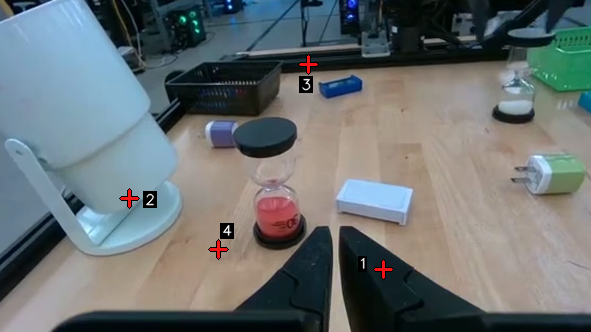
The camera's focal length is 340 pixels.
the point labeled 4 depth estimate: 11.3in
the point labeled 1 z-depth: 2.9in
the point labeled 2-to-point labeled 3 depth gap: 14.5in
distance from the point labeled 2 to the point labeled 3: 18.0in
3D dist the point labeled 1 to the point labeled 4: 9.3in
